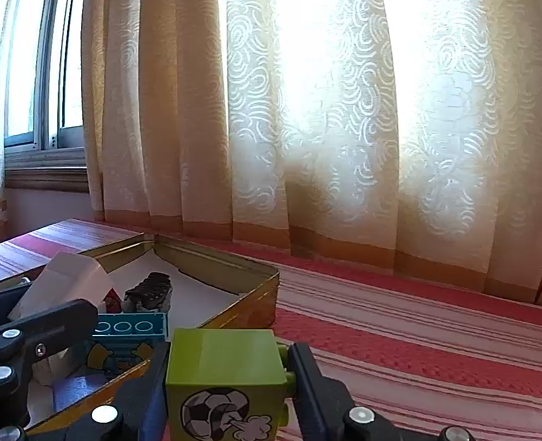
Would you say the point at <312, 26> lies more than 85 cm from where the camera is?
1) Yes 2) No
2)
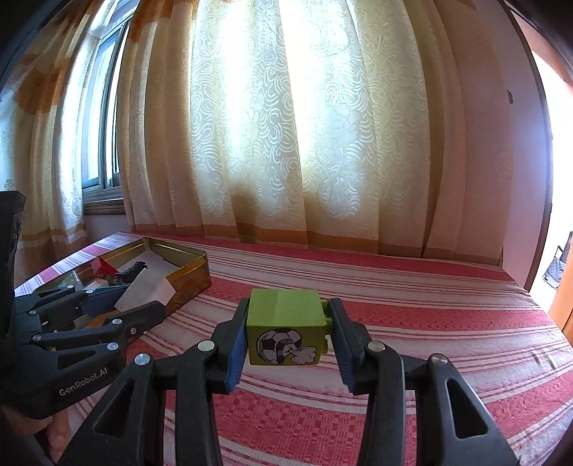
Would you say the point at <309, 110> lies more than 20 cm from where the camera is?
1) Yes 2) No
1)
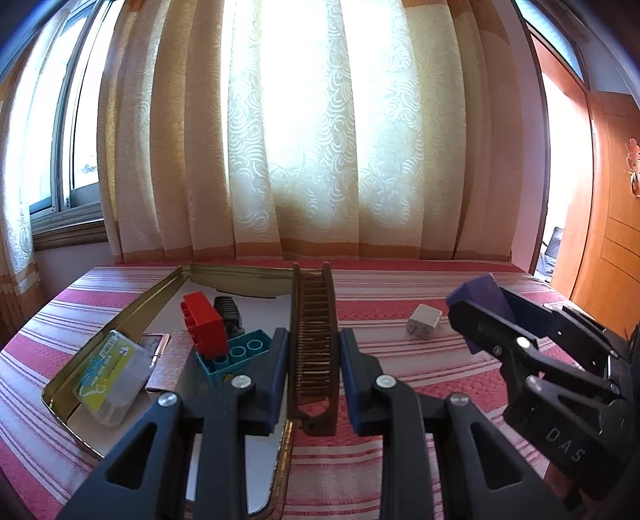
Would you say the point at <430, 308> lies more than 21 cm from where the camera is?
1) Yes 2) No
1)
